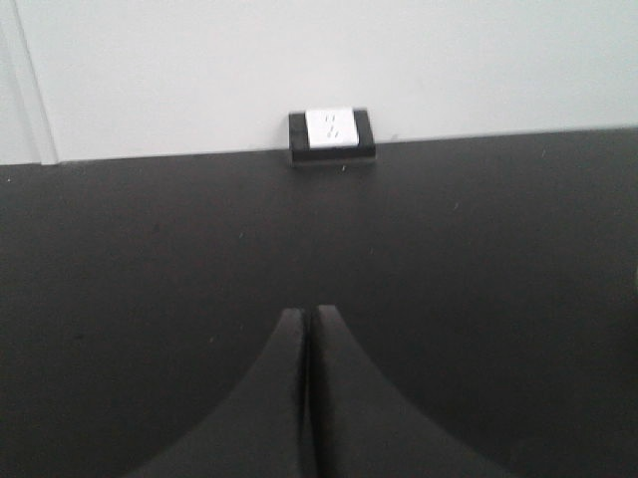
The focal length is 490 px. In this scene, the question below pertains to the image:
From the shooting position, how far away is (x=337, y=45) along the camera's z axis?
85.8cm

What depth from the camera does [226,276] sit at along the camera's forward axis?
0.541m

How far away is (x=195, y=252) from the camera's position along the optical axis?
59.0 cm

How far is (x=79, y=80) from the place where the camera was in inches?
33.38

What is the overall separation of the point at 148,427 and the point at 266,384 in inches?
12.75

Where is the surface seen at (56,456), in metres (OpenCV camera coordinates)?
(-0.173, 0.165, 0.340)

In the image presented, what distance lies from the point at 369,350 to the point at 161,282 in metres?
0.243

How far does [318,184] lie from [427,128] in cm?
30.3

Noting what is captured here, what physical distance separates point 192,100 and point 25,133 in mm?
304

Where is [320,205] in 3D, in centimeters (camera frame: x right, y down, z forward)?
(1.8, -1.7, 69.7)

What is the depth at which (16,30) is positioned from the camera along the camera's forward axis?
80.2 centimetres

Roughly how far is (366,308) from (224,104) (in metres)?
0.545

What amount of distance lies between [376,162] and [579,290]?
41.6 centimetres

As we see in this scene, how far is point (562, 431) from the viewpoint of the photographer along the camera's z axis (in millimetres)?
342

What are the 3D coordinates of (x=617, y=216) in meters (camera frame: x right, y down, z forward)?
(0.392, -0.001, 0.629)

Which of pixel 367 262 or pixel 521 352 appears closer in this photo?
pixel 521 352

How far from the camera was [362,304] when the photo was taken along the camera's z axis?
1.589 ft

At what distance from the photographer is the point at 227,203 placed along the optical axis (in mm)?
714

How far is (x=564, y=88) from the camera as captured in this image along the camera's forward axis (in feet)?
3.046

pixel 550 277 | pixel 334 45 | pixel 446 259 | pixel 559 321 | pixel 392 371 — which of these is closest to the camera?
pixel 392 371

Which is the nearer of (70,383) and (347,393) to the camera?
(347,393)

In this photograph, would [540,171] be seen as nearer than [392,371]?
No

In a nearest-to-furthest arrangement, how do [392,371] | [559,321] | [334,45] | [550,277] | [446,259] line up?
[392,371] → [559,321] → [550,277] → [446,259] → [334,45]
